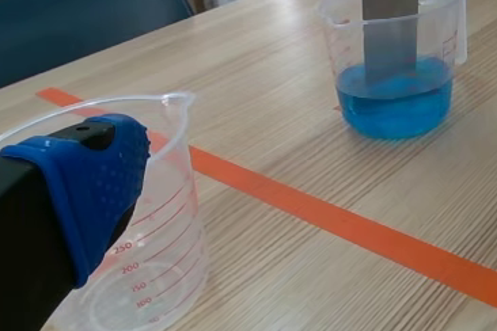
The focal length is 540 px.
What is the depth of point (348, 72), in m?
0.338
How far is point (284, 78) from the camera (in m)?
0.489
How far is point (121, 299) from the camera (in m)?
0.213
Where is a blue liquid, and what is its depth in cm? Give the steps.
Location: (405, 105)
Edge pixels: (341, 105), (451, 94)
Size in pixels = √((451 − 341)² + (105 − 94)²) = 111 px
Physical size ≈ 7.3 cm
Depth = focal length × physical size ÷ size in pixels = 540 × 7.3 ÷ 111 = 35.5 cm
